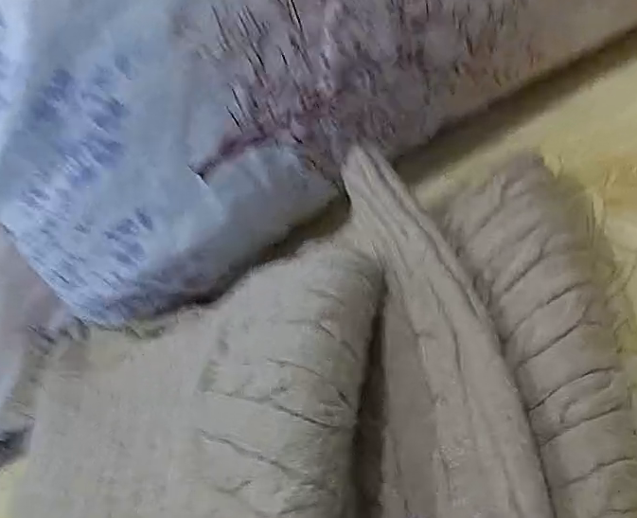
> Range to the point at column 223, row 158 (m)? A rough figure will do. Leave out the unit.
0.22
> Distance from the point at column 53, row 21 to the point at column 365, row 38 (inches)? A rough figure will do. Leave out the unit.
4
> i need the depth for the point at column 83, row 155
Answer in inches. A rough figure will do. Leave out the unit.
9
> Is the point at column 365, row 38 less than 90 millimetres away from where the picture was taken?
no
